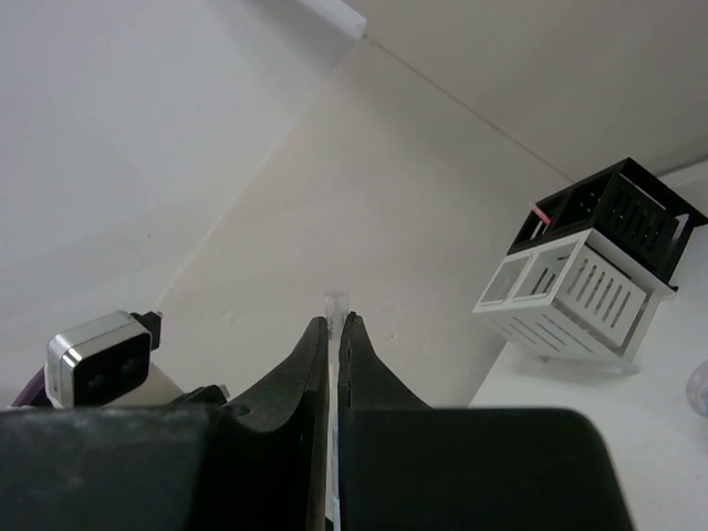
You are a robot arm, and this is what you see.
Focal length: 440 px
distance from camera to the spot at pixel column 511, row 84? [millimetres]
746 mm

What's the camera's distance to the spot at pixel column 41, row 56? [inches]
30.2 in

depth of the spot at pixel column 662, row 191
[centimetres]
52.1 cm

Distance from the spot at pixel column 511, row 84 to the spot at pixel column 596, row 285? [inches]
16.7 in

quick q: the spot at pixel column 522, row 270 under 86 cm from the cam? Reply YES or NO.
YES

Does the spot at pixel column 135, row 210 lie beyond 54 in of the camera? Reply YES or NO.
NO

